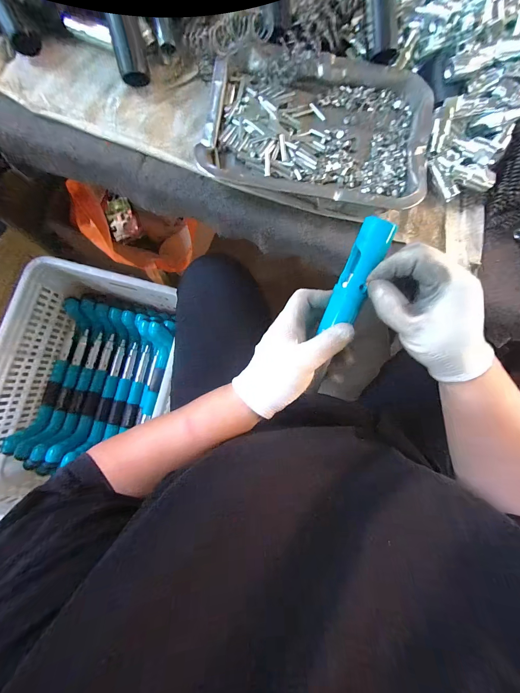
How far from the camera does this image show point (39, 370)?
0.687 metres

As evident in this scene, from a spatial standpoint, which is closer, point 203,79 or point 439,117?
point 439,117

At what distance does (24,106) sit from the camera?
13.06 inches

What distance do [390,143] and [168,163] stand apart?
10.41 inches

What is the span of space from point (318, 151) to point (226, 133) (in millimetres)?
110

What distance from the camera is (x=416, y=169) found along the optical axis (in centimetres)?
30.9

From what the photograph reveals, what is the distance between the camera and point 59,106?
1.108ft

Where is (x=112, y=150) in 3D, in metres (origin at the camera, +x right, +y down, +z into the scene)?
(-0.174, -0.231, 0.332)

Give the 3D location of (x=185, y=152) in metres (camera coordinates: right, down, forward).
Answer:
(-0.089, -0.230, 0.334)

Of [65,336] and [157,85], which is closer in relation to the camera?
[157,85]

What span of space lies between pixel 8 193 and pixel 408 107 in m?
0.819

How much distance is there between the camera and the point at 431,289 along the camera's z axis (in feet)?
0.719

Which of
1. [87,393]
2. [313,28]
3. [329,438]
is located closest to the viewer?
[329,438]

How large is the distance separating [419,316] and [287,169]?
0.233 metres

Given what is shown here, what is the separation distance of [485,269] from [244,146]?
1.054 feet

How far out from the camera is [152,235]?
71.0 centimetres

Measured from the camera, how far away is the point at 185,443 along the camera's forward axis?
0.861 feet

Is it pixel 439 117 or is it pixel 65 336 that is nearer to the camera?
pixel 439 117

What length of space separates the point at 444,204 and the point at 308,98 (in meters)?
0.212

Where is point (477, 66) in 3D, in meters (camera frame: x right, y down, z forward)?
(0.252, -0.325, 0.326)

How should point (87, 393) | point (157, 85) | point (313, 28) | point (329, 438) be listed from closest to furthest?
1. point (329, 438)
2. point (313, 28)
3. point (157, 85)
4. point (87, 393)

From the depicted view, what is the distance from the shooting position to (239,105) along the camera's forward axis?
1.079ft

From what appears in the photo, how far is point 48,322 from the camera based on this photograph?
68.4 cm
